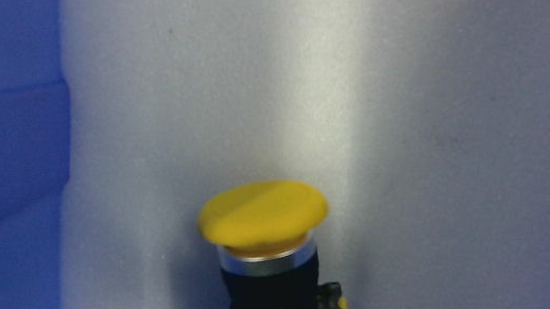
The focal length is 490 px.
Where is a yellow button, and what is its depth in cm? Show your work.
Location: (259, 216)
Edges: (198, 225), (327, 207)
Apparent size = √((327 - 198)² + (225 - 207)²) = 130 px
Actual size ≈ 4.0 cm
Distance = focal length · actual size / apparent size = 490 · 4.0 / 130 = 15.1 cm
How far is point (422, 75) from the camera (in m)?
0.156
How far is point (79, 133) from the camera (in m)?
0.160
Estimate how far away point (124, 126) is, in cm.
16.0
